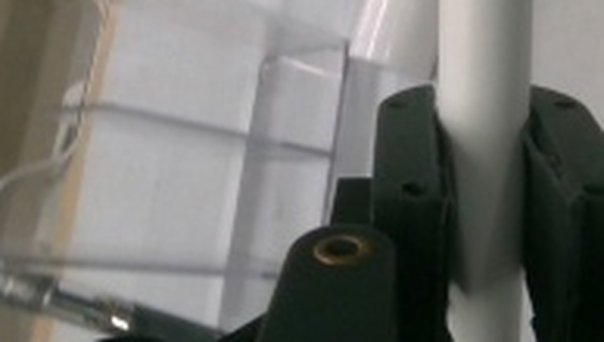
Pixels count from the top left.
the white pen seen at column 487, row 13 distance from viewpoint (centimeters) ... 8.1
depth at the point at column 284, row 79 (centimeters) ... 22.0
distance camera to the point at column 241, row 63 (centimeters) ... 21.0
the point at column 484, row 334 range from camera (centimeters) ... 9.3
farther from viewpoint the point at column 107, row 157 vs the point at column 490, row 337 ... point at column 107, row 157
